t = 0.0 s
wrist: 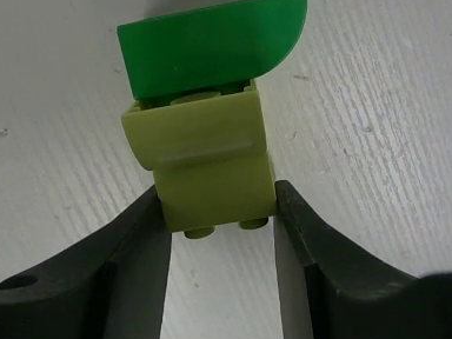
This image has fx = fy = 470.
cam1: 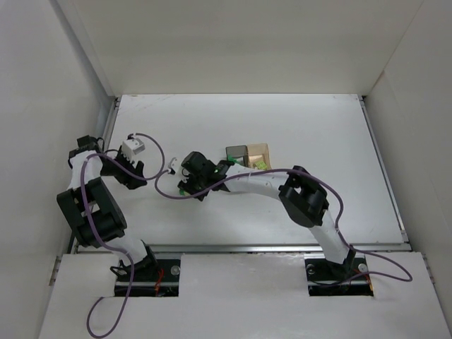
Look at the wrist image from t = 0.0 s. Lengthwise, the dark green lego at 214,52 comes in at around 1.8 inches.
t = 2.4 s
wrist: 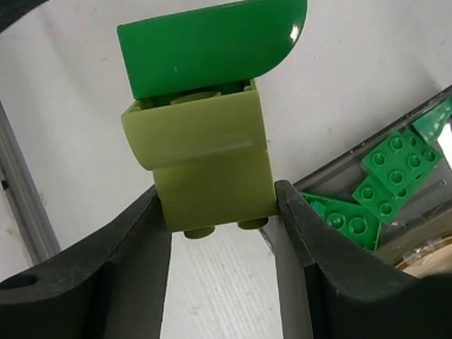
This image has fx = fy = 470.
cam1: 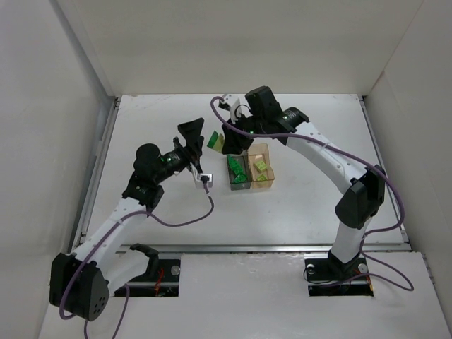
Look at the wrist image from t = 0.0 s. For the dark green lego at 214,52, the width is 0.8 inches.
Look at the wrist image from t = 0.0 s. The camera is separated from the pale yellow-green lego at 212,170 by 4.9 inches.
